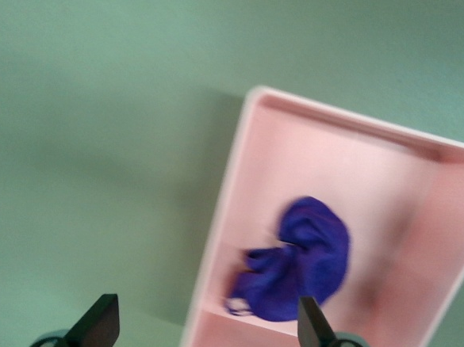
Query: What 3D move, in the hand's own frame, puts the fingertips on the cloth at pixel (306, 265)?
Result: Right: 0.097 m / down: 0.046 m / forward: 0.178 m.
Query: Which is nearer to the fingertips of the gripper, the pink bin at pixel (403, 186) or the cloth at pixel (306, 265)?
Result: The cloth.
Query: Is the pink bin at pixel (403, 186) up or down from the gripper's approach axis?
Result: Up.
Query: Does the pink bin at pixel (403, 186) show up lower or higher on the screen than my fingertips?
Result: Higher.
